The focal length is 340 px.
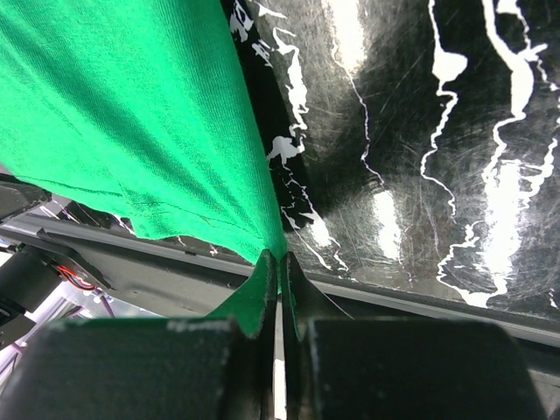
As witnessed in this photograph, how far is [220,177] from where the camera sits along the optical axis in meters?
0.13

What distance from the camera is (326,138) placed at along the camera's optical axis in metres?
0.11

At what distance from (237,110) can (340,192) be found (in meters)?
0.05

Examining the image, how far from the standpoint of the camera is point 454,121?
0.09 metres

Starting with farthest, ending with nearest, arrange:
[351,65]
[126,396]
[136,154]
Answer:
1. [136,154]
2. [351,65]
3. [126,396]

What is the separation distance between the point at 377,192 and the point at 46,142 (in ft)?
0.57

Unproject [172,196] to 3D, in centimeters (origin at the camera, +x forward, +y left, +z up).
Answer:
(15.6, 5.0, 0.8)

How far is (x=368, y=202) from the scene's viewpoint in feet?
0.40

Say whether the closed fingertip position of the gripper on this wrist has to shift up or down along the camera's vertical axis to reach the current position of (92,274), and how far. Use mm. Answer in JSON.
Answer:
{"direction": "down", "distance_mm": 49}

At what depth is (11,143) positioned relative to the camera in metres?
0.20

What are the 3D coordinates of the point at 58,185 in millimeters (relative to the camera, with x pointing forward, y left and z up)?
(217, 144, 18)

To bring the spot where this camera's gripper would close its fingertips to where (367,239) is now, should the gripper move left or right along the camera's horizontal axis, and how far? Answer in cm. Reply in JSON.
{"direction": "right", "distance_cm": 3.5}

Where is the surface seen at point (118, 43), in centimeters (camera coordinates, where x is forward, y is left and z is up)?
(10.7, 5.2, 5.4)

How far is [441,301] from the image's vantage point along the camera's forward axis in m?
0.14

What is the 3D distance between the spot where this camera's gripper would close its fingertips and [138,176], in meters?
0.07

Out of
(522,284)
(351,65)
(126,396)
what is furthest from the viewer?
(522,284)

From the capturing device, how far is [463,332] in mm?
33

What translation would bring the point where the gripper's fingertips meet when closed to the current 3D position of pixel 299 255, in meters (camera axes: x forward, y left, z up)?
(0.019, -0.010, -0.001)

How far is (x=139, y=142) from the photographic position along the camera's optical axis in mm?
137

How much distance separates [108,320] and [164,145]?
0.11 m

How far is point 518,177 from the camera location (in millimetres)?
89

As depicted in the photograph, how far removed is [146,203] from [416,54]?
5.47 inches

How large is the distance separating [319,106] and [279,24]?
0.079 ft

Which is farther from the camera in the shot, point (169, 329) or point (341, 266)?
point (341, 266)

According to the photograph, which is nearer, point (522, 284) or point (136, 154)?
point (522, 284)

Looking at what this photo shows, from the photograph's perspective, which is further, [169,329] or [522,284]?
[522,284]

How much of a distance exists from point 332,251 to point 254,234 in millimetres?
36
